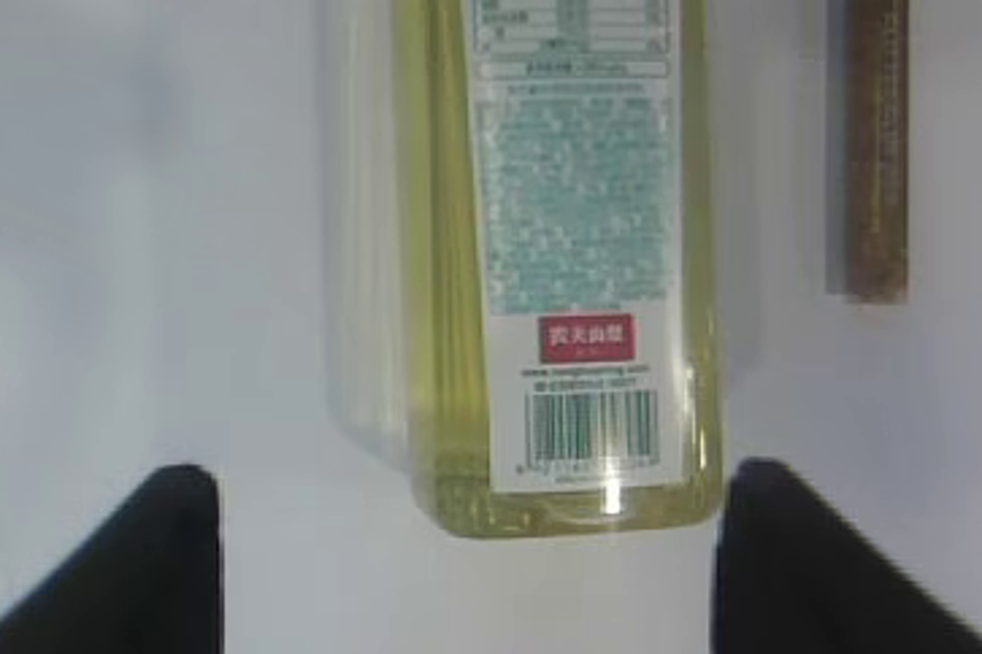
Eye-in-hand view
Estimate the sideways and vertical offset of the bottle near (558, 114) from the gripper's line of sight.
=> 1.7 centimeters right / 0.0 centimeters up
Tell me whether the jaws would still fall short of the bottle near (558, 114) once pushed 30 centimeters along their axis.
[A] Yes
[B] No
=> B
